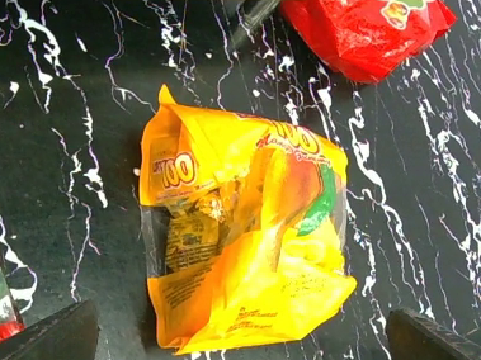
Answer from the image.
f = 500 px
Measured left/right from the fingertips, the red candy bag near <372, 13> sits 10.2cm to the right.
Projected onto the approach axis, the distance from the fingertips to the orange candy bag near <243, 193> comes to 13.5cm.
Counting only the direction the gripper points, the red candy bag near <372, 13> is ahead of the jaw tips by 34.3cm.
Lining my fingers up with the orange candy bag near <243, 193> takes a sideways move of 0.4cm to the left.
